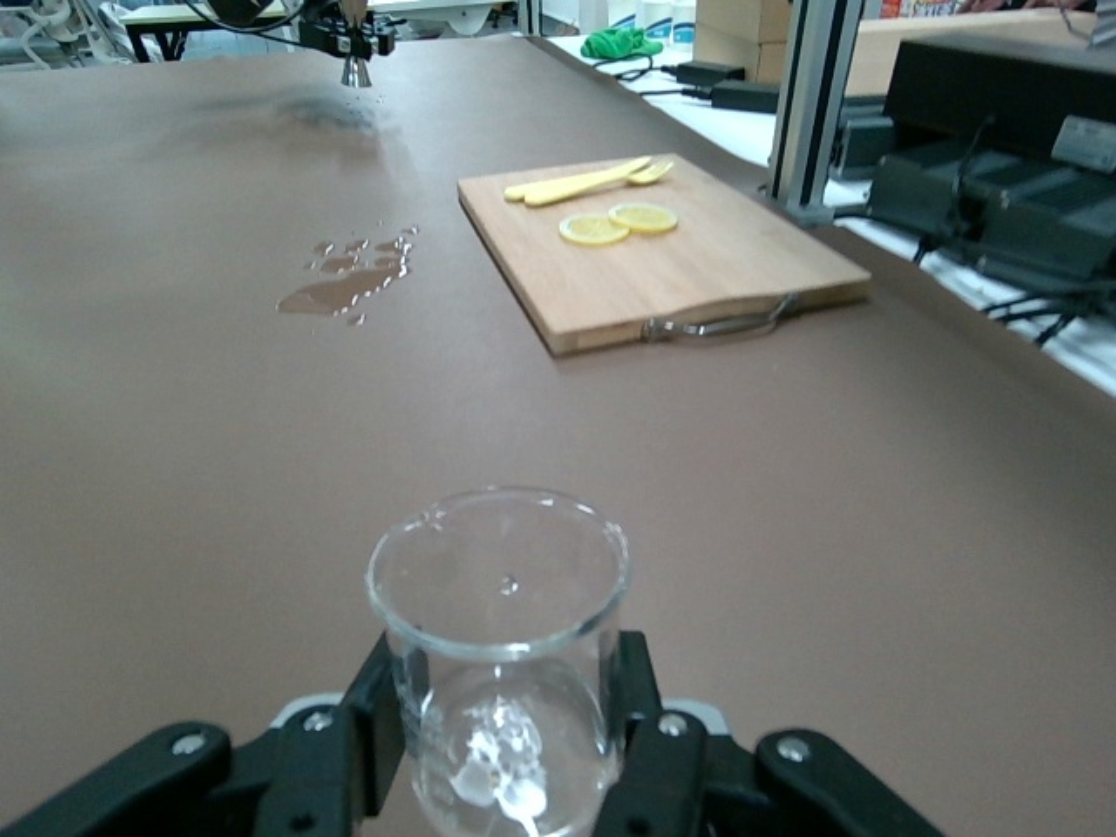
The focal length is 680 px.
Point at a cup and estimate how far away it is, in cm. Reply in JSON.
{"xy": [497, 588], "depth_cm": 15.5}
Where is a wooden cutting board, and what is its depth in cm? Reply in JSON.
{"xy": [729, 260], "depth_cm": 49.8}
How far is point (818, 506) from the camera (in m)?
0.32
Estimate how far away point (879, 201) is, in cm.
59.2
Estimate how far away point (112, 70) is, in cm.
136.9
